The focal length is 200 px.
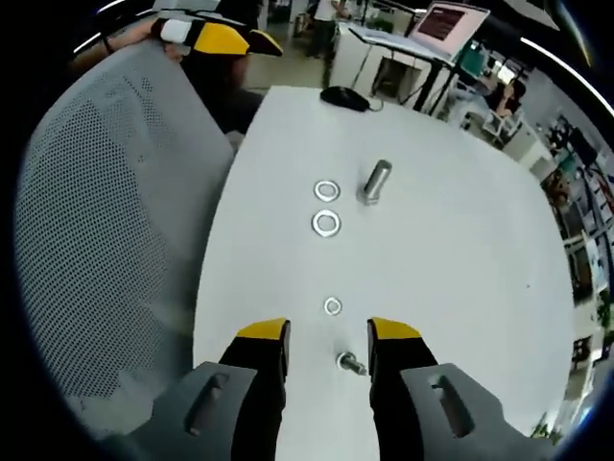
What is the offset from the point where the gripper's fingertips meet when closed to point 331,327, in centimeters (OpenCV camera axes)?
(0.0, 4.7, 6.6)

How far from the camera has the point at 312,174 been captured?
0.923ft

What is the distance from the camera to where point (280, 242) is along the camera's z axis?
228mm

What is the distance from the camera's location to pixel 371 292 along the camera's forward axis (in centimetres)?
21.6

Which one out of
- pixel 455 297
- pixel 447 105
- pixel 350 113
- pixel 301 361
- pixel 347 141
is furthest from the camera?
pixel 447 105

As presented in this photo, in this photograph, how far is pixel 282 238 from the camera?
23.1 centimetres

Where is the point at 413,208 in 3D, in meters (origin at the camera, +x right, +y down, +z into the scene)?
(0.138, -0.031, 0.280)

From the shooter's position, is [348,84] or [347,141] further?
[348,84]

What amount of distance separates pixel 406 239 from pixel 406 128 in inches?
11.40

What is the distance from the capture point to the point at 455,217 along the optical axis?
11.40 inches

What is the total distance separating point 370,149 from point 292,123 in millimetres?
151

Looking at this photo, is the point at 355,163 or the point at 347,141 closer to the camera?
the point at 355,163

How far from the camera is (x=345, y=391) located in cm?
16.3

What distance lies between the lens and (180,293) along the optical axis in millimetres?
191

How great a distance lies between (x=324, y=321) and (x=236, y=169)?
23.4cm

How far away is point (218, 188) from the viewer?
0.265 metres

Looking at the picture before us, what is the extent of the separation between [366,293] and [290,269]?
0.088 m

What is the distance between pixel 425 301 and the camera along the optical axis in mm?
219

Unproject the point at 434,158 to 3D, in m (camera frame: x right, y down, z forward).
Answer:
(0.234, -0.146, 0.353)

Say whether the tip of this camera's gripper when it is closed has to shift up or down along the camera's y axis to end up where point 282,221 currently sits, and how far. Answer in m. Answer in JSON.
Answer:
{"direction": "up", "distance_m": 0.065}

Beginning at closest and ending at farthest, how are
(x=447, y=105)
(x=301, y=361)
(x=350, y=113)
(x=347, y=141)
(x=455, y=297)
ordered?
1. (x=301, y=361)
2. (x=455, y=297)
3. (x=347, y=141)
4. (x=350, y=113)
5. (x=447, y=105)

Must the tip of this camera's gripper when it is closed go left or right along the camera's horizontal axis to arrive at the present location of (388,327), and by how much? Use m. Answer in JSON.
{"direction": "right", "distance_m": 0.022}

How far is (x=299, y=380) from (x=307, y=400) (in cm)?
2.5

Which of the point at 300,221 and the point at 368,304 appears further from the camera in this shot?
the point at 300,221

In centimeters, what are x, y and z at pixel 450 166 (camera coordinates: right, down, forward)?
(27.8, -13.5, 35.6)

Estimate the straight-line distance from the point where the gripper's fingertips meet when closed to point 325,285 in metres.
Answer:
0.086

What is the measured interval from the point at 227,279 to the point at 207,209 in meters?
0.109
